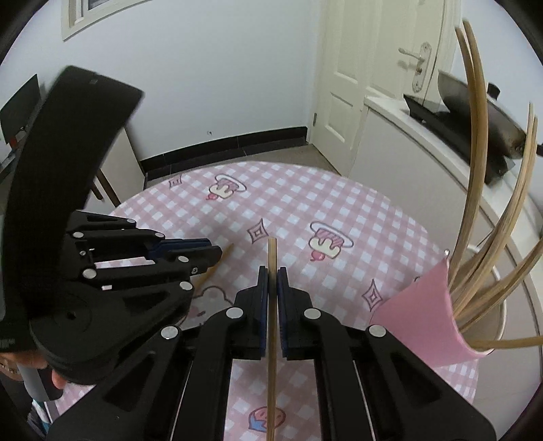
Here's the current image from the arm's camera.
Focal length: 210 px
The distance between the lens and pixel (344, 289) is 7.5 in.
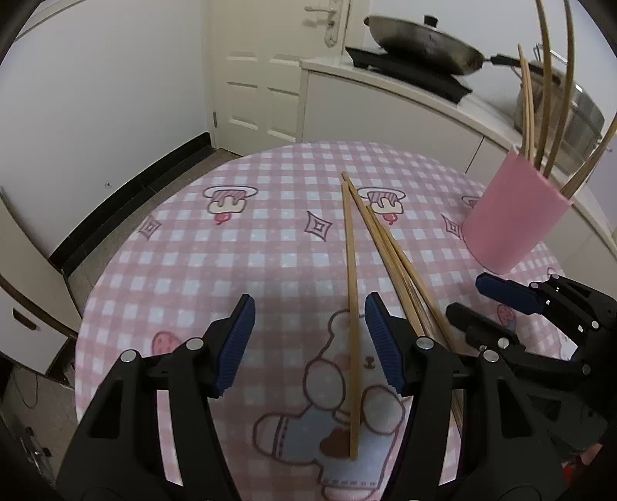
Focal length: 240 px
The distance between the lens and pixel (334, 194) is 9.0 in.
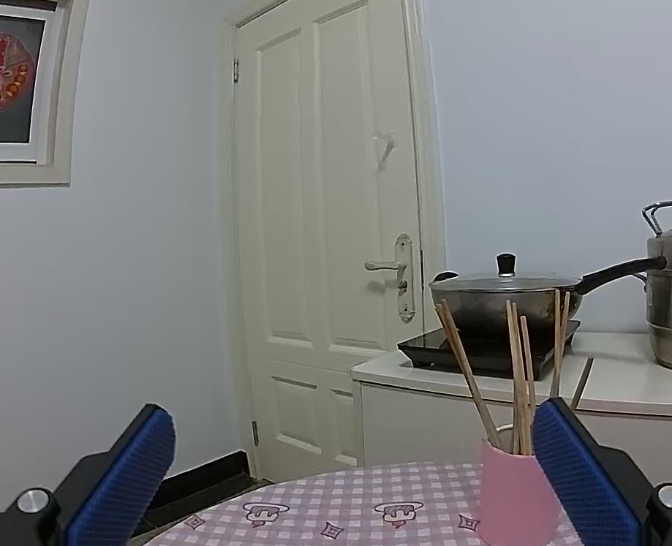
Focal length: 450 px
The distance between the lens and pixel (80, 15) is 51.8 in.
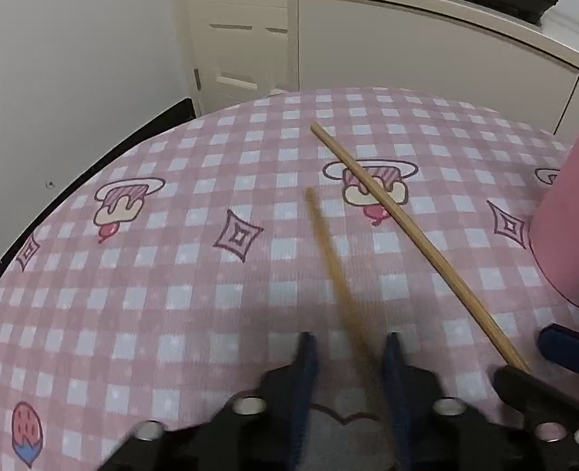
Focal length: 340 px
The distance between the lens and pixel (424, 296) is 5.3 in.
